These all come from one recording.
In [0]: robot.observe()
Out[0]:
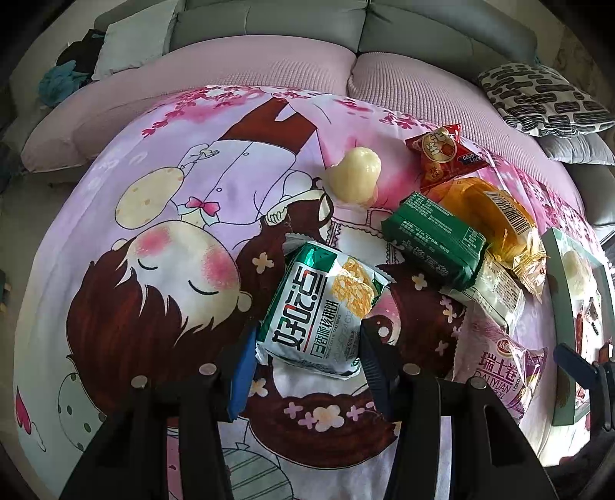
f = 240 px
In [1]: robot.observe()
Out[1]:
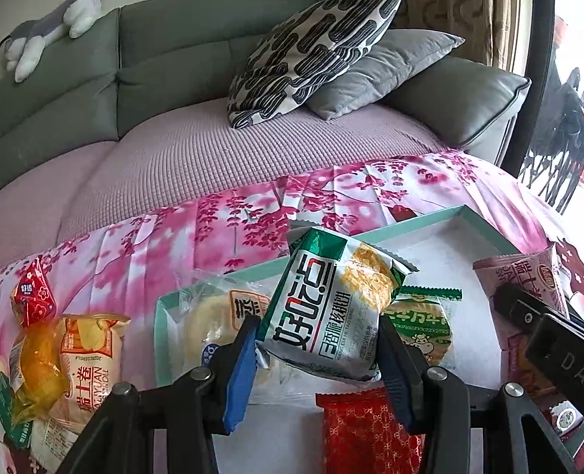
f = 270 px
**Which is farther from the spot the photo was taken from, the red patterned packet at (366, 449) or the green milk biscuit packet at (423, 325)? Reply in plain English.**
It's the green milk biscuit packet.

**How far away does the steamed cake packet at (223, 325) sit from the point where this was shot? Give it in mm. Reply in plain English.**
Maybe 131mm.

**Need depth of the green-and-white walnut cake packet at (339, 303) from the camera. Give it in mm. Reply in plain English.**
Approximately 112mm.

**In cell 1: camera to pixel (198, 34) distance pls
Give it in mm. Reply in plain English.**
About 680mm.

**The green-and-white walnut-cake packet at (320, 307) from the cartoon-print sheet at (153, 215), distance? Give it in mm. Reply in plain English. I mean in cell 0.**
That's roughly 138mm.

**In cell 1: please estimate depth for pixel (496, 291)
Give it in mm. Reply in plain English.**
It's about 128mm away.

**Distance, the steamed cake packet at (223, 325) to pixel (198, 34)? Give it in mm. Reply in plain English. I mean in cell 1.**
Roughly 945mm in a straight line.

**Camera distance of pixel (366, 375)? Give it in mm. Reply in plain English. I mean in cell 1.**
I'd estimate 104mm.

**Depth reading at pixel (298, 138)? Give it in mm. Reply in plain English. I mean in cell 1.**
Somewhere near 413mm.

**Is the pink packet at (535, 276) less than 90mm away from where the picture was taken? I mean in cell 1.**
No

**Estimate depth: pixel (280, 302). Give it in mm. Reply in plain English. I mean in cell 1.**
The depth is 113mm.

